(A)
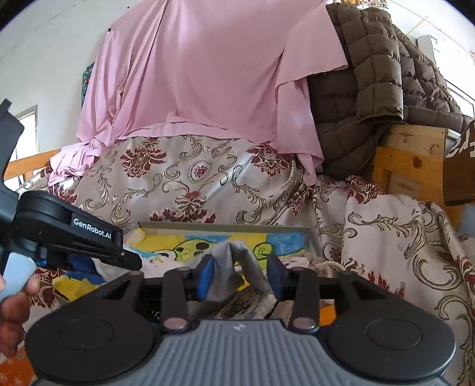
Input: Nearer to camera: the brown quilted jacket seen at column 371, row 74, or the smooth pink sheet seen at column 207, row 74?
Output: the brown quilted jacket
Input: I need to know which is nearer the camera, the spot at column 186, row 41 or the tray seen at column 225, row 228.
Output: the tray seen at column 225, row 228
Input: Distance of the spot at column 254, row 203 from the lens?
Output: 18.9 inches
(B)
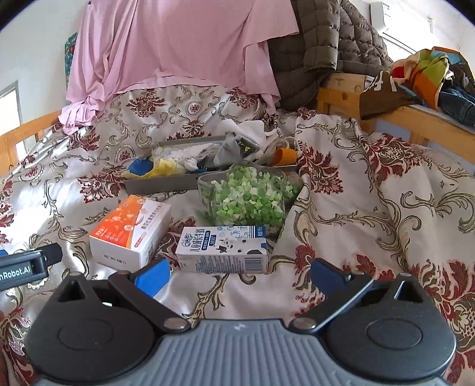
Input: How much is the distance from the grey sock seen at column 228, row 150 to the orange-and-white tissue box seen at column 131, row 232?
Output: 9.1 inches
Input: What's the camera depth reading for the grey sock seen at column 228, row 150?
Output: 15.7 inches
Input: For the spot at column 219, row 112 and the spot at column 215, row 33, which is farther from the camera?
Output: the spot at column 215, row 33
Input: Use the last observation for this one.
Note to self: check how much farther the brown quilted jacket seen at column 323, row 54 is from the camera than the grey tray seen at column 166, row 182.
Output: 6.8 inches
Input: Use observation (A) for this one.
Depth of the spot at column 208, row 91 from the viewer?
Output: 33.3 inches
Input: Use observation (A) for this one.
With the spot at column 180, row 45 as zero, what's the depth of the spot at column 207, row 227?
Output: -14.6 inches
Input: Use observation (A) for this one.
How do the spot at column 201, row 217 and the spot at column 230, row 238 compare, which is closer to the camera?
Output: the spot at column 230, row 238
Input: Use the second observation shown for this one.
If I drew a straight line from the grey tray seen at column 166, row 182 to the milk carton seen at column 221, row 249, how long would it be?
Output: 8.4 inches
